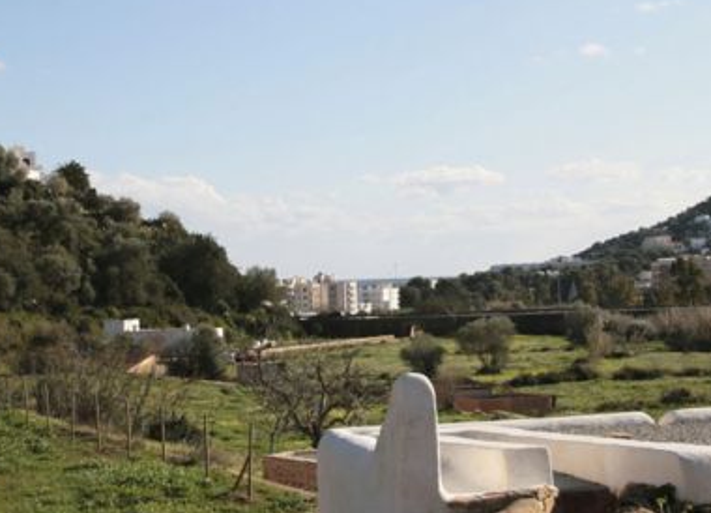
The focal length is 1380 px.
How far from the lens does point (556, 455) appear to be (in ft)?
36.0

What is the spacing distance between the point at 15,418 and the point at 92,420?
5.16 feet

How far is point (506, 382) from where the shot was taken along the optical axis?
3848 centimetres

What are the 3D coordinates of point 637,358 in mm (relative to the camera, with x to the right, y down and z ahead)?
(8811, 3207, 43971)

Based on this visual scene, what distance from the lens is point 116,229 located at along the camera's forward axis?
6900 centimetres

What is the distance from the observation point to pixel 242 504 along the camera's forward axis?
57.1 ft

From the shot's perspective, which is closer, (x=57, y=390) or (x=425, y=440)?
(x=425, y=440)

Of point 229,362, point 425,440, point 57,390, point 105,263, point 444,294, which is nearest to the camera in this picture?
point 425,440

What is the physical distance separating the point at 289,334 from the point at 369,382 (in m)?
34.9

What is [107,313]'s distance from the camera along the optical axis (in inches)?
2264

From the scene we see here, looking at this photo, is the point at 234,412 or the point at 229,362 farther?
the point at 229,362

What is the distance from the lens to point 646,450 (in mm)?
10008

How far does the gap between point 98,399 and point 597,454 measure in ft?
49.8

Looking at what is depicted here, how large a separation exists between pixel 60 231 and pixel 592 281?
28931mm

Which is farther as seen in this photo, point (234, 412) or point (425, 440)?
point (234, 412)

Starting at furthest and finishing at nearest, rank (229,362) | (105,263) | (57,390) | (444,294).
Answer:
(444,294) > (105,263) > (229,362) > (57,390)

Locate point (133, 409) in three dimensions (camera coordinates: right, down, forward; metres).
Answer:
(-4.14, 2.84, 25.56)

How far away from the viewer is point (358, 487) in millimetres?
10637

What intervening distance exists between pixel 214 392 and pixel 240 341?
64.3 ft

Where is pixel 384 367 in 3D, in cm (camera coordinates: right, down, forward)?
(87, 341, 4240)

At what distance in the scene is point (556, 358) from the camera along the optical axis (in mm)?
45281

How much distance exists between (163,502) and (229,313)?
46181 millimetres

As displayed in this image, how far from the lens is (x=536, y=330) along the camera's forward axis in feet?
191
